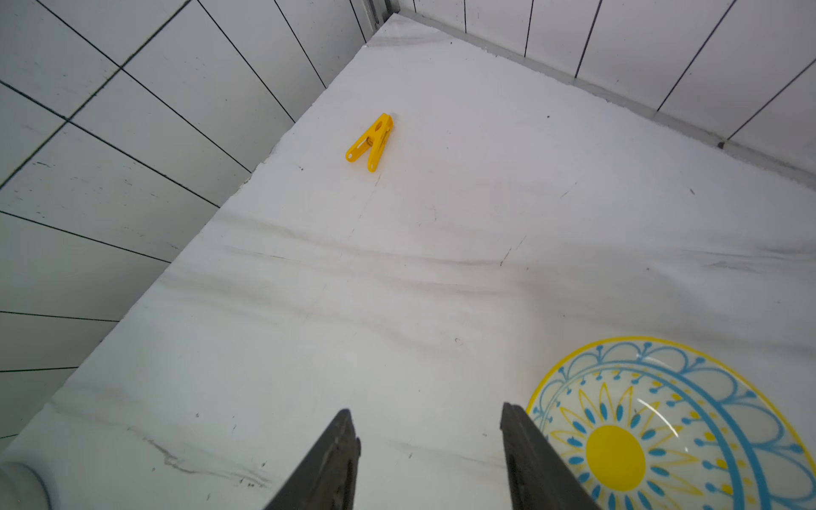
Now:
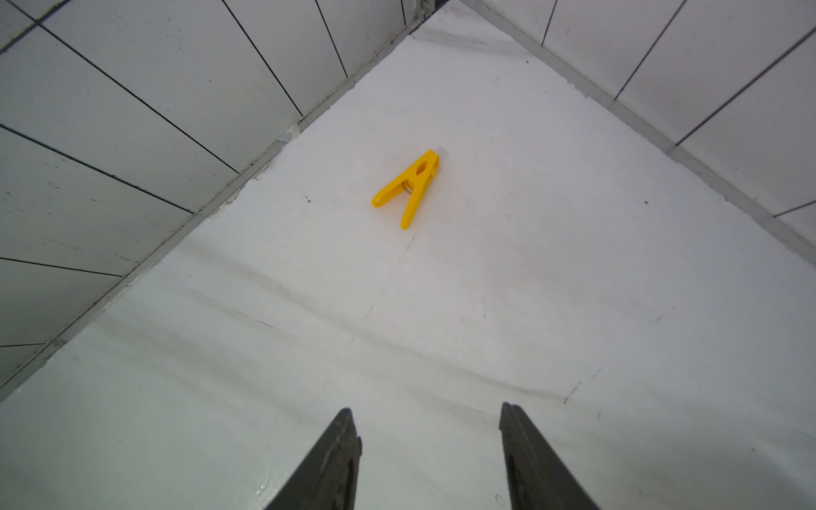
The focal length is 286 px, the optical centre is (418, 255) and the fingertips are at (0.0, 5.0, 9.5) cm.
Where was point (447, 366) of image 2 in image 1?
[411, 258]
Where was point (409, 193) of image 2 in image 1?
[371, 146]
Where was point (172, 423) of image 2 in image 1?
[216, 336]
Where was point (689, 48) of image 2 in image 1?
[555, 0]
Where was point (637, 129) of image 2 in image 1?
[545, 73]
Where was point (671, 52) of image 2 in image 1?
[545, 7]
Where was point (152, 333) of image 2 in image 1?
[198, 279]
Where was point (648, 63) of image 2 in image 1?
[534, 20]
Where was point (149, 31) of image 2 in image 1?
[185, 66]
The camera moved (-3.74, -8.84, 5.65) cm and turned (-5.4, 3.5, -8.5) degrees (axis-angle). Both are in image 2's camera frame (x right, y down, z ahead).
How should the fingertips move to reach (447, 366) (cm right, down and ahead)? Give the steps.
Same point in image 1: (411, 258)
Lens distortion: small
With the camera's turn undone = (411, 258) rotated by (5.4, -3.5, 8.5) degrees = (395, 229)
Shift in y = 229 - 366 = -137 px
Pixels from centre = 229 - 255 = -26 px
Depth = (focal length * move down - pixels from centre * move ahead) / shift = (286 * (-8.84) - (-26) * 5.65) / (-137) = (-2528.24 - (-146.9)) / (-137) = -2381.34 / (-137) = 17.4 cm
Right of the camera: about 1.7 cm
Down from the camera: about 6.3 cm
From the fingertips = (right, down, depth) - fingertips = (1.7, 6.3, 17.4) - (0.0, 5.0, 9.5) = (1.7, 1.3, 7.9) cm
Between the fingers? no
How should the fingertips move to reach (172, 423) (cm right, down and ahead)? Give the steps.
Same point in image 1: (216, 336)
Lens distortion: small
With the camera's turn undone = (216, 336) rotated by (5.4, -3.5, 8.5) degrees = (184, 278)
Shift in y = 278 - 423 = -145 px
Pixels from centre = 278 - 255 = 23 px
Depth = (focal length * move down - pixels from centre * move ahead) / shift = (286 * (-8.84) - 23 * 5.65) / (-145) = (-2528.24 - 129.95) / (-145) = -2658.19 / (-145) = 18.3 cm
Right of the camera: about -15.9 cm
Down from the camera: about 10.1 cm
From the fingertips = (right, down, depth) - fingertips = (-15.9, 10.1, 18.3) - (0.0, 5.0, 9.5) = (-15.9, 5.1, 8.8) cm
Between the fingers? no
